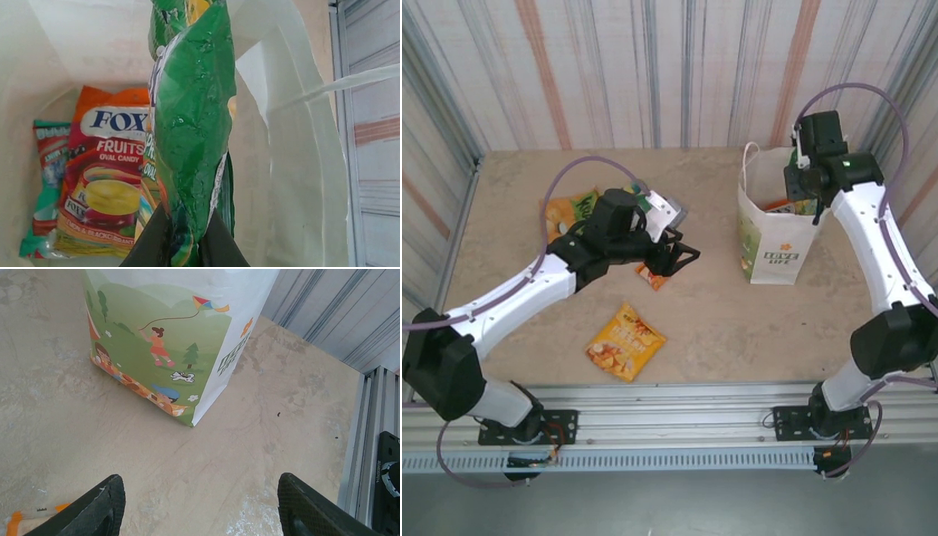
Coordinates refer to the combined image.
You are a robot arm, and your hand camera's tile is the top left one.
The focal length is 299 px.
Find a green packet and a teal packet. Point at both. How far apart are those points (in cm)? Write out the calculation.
Green packet: at (195, 124), depth ~ 6.9 cm
Teal packet: at (47, 162), depth ~ 30.0 cm
Offset across the image ~ 14.6 cm
Depth offset = 30.0 - 6.9 = 23.1 cm
Distance = sqrt(offset across the image**2 + depth offset**2) = sqrt(14.6**2 + 23.1**2) = 27.3 cm
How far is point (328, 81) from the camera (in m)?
0.437
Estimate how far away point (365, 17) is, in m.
0.476
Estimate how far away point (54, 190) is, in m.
0.296
